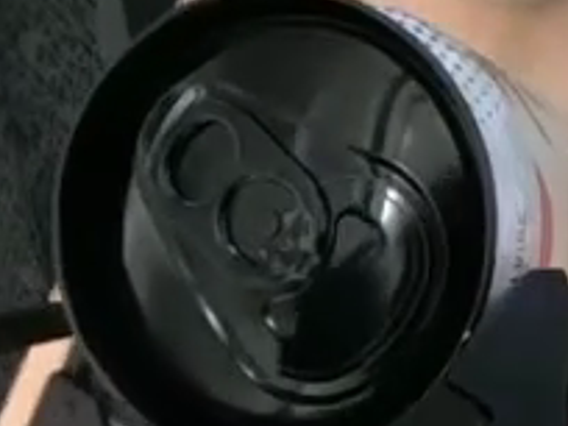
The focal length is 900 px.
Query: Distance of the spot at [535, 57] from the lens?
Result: 23.3 cm
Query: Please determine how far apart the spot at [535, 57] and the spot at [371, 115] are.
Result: 13.7 cm
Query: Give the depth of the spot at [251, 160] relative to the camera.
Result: 11.1 cm
